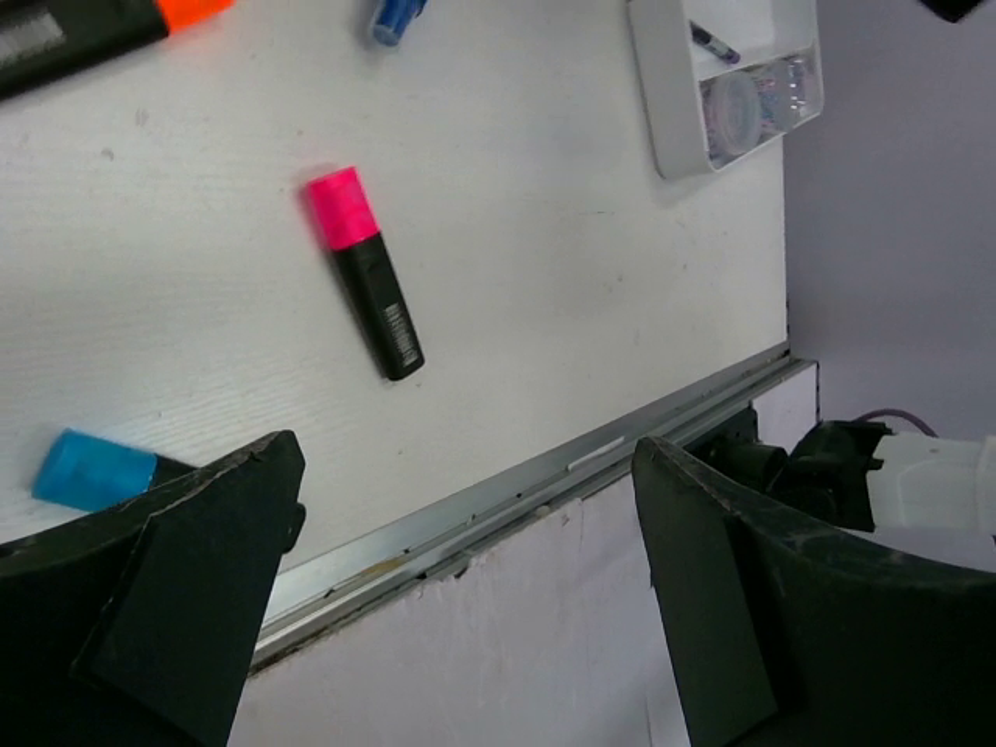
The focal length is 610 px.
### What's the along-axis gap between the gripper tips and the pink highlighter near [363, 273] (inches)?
around 5.5in

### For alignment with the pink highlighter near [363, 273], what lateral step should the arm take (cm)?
left: 5.4cm

